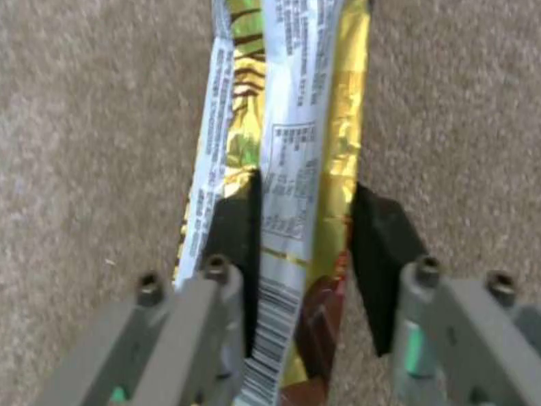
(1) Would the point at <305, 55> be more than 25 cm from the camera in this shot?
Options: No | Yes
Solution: No
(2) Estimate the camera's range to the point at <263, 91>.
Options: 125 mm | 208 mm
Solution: 125 mm
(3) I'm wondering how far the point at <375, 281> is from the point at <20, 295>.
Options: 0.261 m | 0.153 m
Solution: 0.153 m
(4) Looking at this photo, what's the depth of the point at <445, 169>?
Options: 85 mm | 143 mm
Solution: 143 mm
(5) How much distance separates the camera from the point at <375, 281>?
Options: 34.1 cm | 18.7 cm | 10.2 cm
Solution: 10.2 cm
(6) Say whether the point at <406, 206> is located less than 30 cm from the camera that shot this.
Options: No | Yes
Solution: Yes
